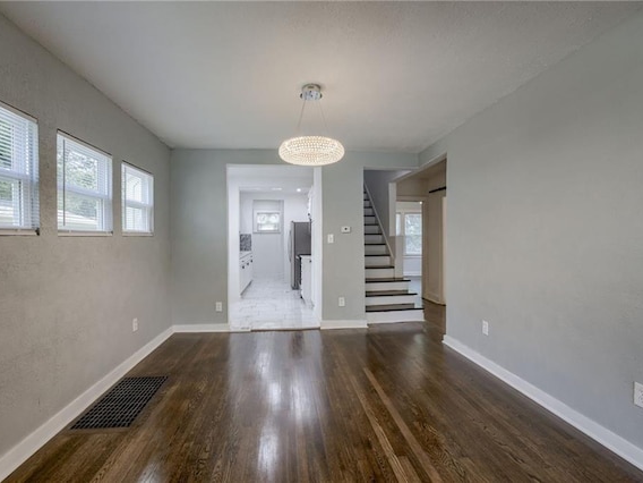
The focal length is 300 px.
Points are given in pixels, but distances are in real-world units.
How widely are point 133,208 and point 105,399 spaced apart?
69.2 inches

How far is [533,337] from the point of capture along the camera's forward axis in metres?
2.34

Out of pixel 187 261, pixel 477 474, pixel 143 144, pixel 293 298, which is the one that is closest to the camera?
pixel 477 474

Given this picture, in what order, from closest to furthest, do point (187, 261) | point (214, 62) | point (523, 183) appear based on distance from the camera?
1. point (214, 62)
2. point (523, 183)
3. point (187, 261)

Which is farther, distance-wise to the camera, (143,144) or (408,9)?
(143,144)

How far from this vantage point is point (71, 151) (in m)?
2.08

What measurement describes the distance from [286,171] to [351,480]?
13.4 feet

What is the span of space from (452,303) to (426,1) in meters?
2.87

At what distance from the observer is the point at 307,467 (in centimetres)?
158

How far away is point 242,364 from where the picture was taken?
9.43ft

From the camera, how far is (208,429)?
6.16 feet

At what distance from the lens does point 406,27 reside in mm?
1703

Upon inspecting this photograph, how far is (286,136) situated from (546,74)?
2.38 m

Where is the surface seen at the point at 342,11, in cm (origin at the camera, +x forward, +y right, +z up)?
(157, 11, 121)

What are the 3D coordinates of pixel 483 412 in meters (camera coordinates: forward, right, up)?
(2.13, 1.14, -1.20)

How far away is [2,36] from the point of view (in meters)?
1.52

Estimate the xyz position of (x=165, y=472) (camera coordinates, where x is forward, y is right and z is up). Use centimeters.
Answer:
(153, -82, -121)

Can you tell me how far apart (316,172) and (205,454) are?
3.36 metres

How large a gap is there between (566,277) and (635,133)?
92 centimetres

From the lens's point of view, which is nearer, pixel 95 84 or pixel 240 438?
pixel 240 438

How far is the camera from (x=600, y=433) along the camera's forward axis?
6.07 ft

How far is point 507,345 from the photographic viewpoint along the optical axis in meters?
2.61

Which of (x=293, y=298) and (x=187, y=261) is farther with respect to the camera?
(x=293, y=298)
